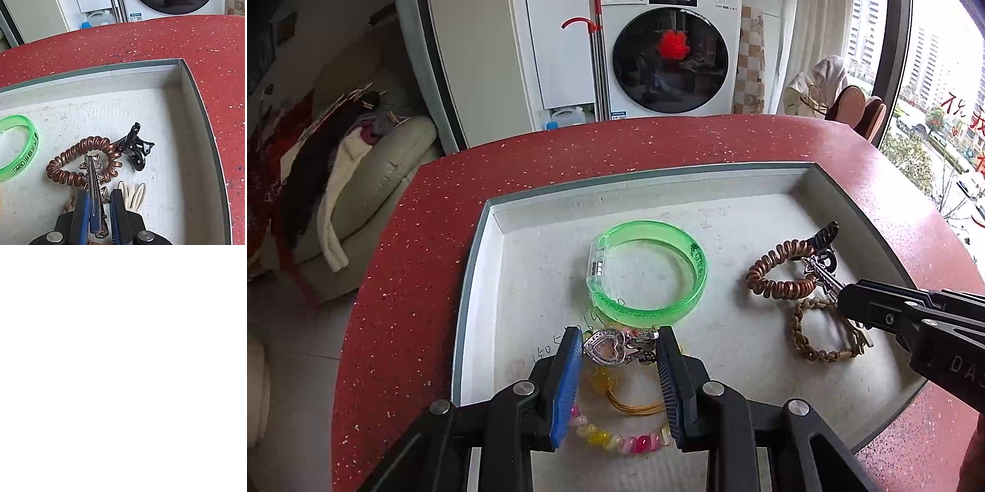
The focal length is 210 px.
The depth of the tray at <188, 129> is 0.179 meters.
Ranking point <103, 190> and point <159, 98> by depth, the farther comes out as point <159, 98>.
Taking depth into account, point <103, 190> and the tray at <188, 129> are 0.091 meters apart.
